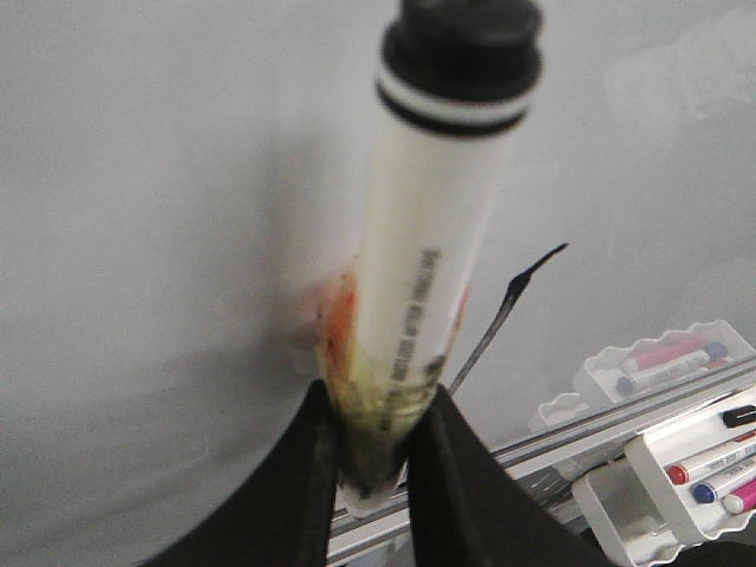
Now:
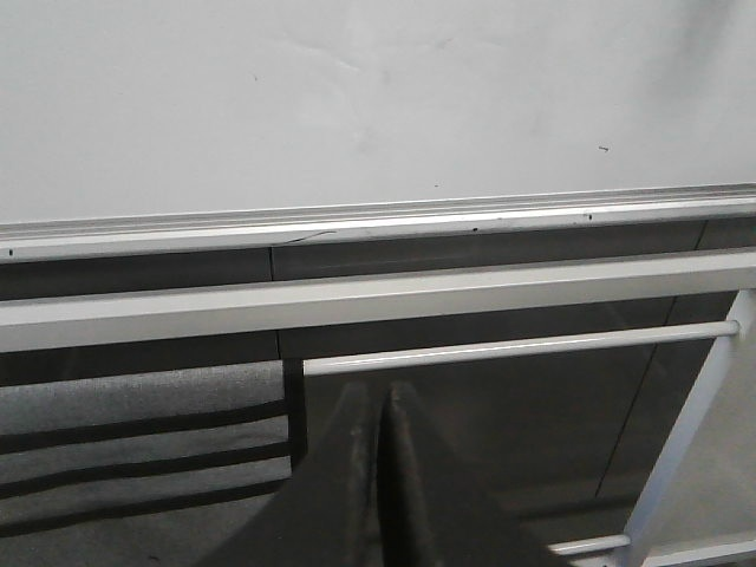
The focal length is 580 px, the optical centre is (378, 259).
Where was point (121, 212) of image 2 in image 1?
out of view
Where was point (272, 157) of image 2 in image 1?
out of view
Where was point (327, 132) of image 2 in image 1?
out of view
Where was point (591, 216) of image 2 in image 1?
out of view
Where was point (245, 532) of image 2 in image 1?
on the gripper
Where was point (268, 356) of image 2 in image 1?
out of view
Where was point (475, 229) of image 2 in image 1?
out of view
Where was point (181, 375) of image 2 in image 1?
out of view
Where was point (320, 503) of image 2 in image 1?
on the gripper
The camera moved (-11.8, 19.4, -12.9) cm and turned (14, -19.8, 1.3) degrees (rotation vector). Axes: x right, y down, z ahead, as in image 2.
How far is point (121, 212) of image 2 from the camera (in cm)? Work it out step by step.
Match in image 1: out of view, so can't triangulate
Depth by eye ≈ 27.5 cm
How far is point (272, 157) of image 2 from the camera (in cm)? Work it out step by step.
Match in image 1: out of view, so can't triangulate
Depth by eye ≈ 27.0 cm
